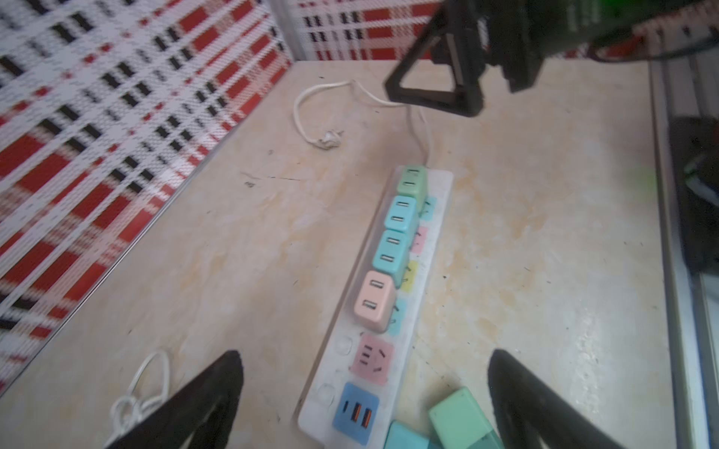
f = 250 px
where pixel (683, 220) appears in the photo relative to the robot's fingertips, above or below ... Above.
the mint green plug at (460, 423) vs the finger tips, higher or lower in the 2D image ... Lower.
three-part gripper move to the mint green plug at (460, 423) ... 7.7 centimetres to the right / 13.7 centimetres down / 4.9 centimetres forward.
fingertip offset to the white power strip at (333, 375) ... 2.8 centimetres to the left / 14.1 centimetres down / 8.9 centimetres forward.
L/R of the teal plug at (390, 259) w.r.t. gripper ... Right.
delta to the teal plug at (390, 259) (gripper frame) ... 2.6 centimetres to the right / 5.0 centimetres down / 13.6 centimetres forward.
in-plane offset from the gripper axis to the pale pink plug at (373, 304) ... 0.9 centimetres to the right / 7.2 centimetres down.
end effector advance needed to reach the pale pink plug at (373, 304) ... 10.4 centimetres.
